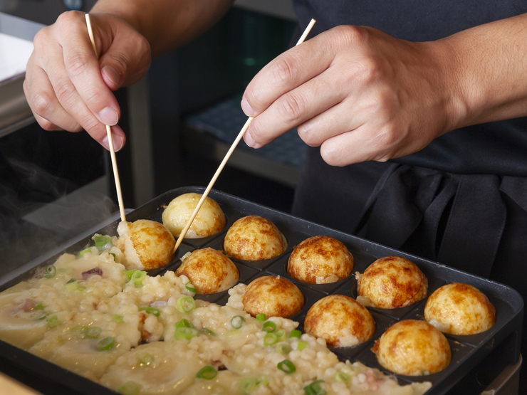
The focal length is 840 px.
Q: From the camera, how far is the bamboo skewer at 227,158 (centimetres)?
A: roughly 52.0 cm
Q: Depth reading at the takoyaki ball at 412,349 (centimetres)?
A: roughly 44.2 cm
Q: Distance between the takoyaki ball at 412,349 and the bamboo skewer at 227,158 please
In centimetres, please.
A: roughly 16.5 cm
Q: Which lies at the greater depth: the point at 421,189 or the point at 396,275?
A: the point at 421,189
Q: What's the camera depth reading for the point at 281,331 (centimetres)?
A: roughly 46.7 cm
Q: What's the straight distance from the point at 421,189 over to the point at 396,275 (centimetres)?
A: roughly 14.3 cm
